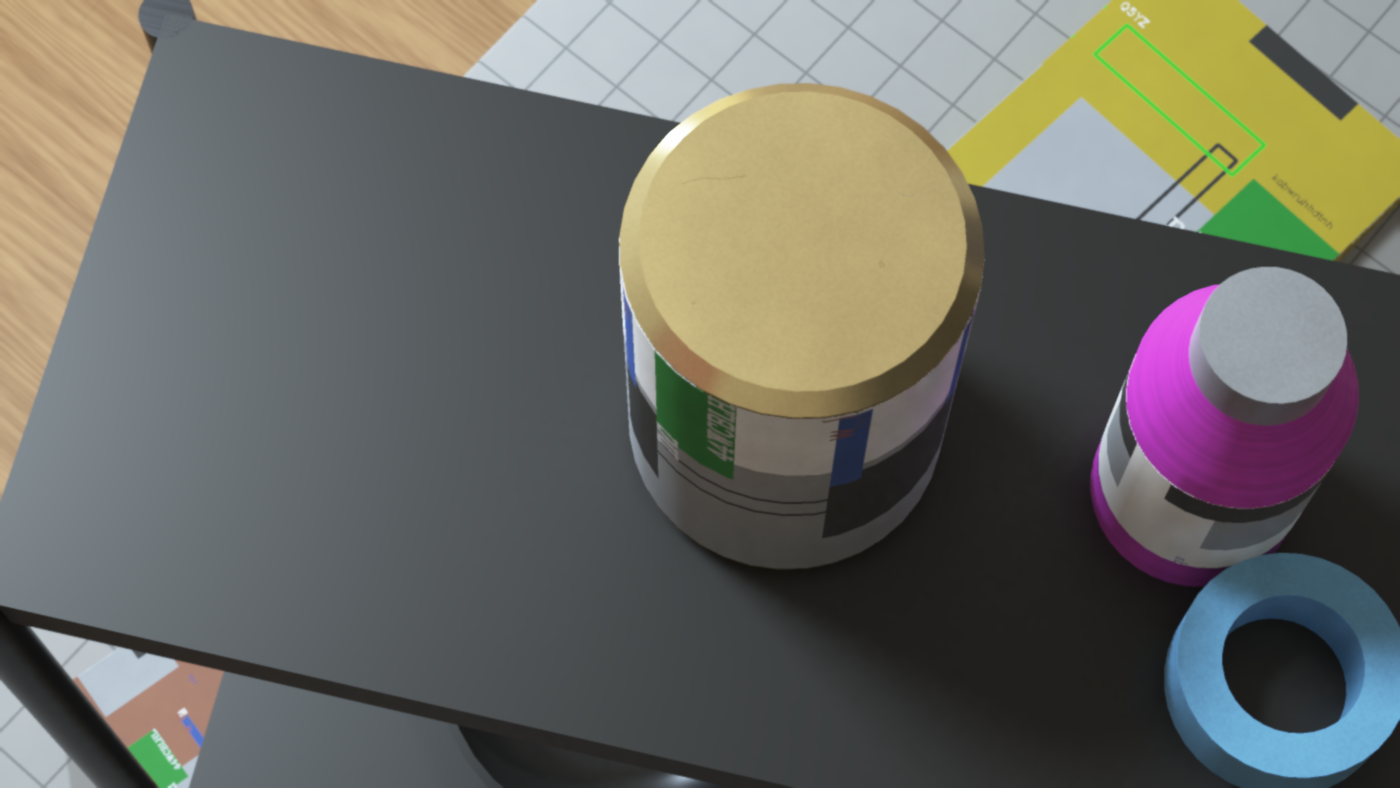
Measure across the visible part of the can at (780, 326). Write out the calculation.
Physical span ≈ 7.1 cm
Endpoints: (624, 332), (972, 319)
Span in pixels = √((972 - 624)² + (332 - 319)²) = 348 px
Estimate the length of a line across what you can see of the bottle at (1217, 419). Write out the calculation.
Physical span ≈ 4.7 cm
Endpoints: (1131, 366), (1320, 482)
Span in pixels = √((1320 - 1131)² + (482 - 366)²) = 222 px
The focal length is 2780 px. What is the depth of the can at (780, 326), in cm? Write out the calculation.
Depth = focal length · physical span / span in pixels = 2780 · 7.1 / 348 = 56.7 cm
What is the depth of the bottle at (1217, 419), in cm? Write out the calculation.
Depth = focal length · physical span / span in pixels = 2780 · 4.7 / 222 = 58.9 cm
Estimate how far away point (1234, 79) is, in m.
1.309
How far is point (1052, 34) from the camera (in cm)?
133.7
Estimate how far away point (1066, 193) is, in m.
1.288
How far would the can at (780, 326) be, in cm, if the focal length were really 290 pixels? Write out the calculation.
Depth = focal length · physical span / span in pixels = 290 · 7.1 / 348 = 5.9 cm
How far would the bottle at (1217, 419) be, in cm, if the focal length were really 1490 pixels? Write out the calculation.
Depth = focal length · physical span / span in pixels = 1490 · 4.7 / 222 = 31.5 cm
